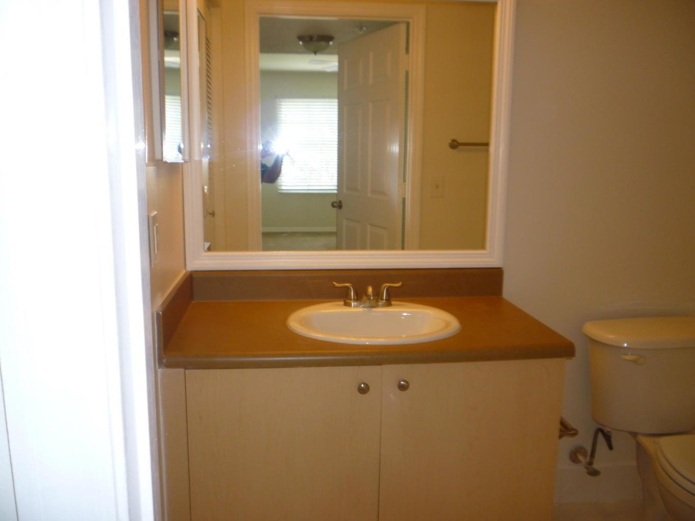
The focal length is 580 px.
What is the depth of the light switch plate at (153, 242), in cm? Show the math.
Edges: (152, 211), (153, 267)
Real size ≈ 13.4 cm
Apparent size = √((153 - 152)² + (267 - 211)²) = 56 px
Depth = focal length · real size / apparent size = 580 · 13.4 / 56 = 138.8 cm
